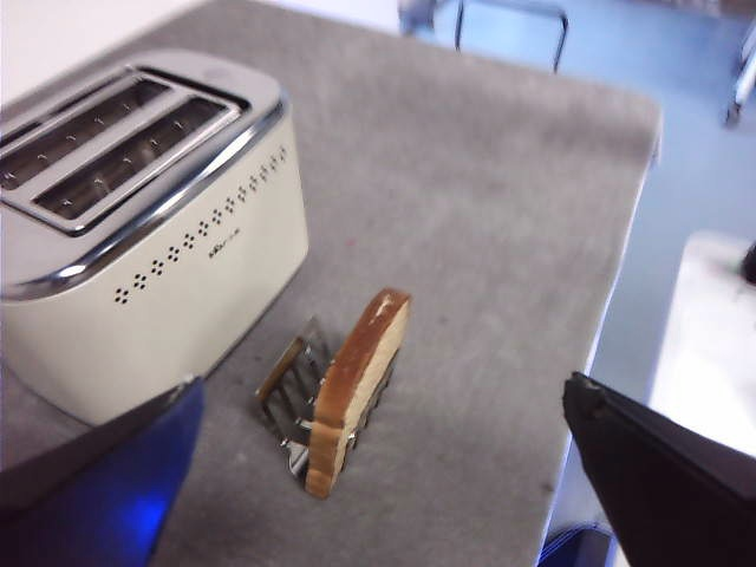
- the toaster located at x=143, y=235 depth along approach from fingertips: 186 mm.
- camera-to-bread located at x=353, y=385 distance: 271 mm.
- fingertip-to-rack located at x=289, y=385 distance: 323 mm.
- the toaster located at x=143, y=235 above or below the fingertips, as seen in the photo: Above.
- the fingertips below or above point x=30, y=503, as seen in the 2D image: Above.
